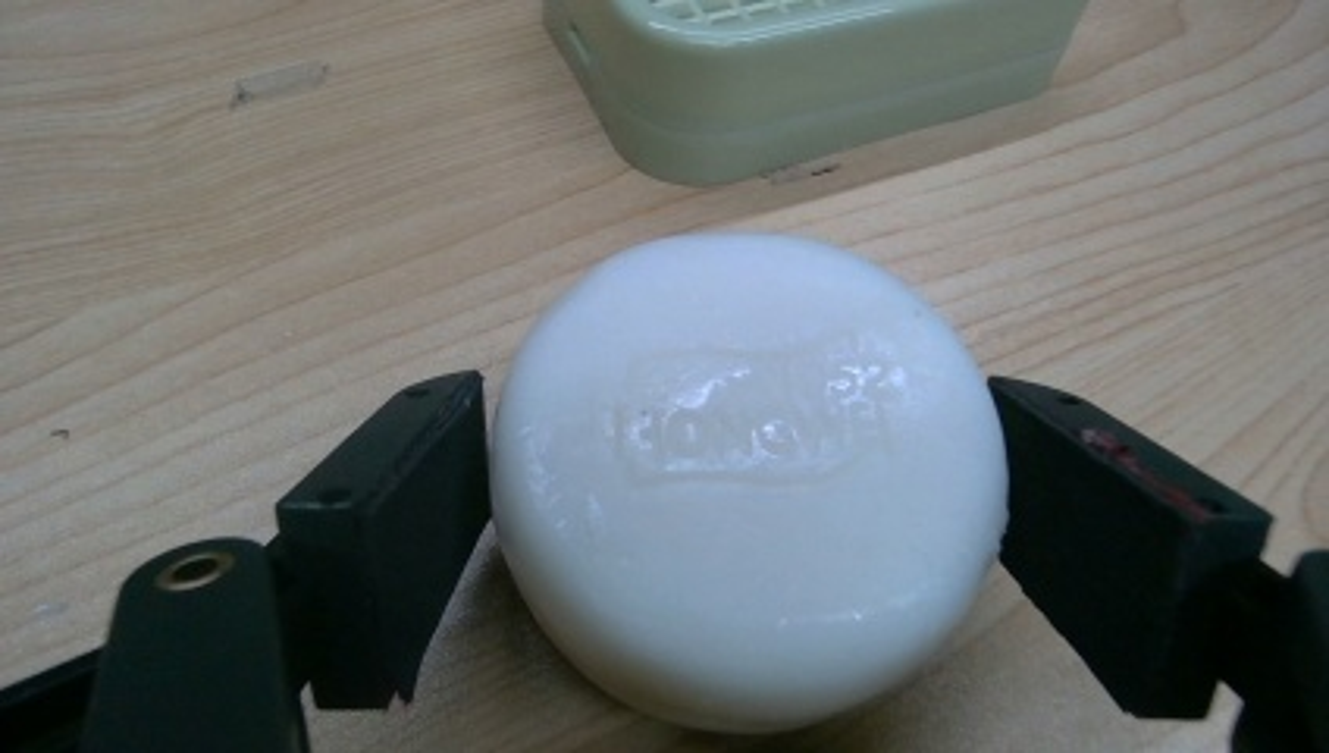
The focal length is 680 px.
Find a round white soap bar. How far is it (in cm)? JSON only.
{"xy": [750, 456], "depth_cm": 7.5}
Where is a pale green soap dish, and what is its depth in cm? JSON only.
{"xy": [741, 86], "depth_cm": 13.1}
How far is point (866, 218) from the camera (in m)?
0.15
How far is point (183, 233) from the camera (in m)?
0.14
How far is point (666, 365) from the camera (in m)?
0.08
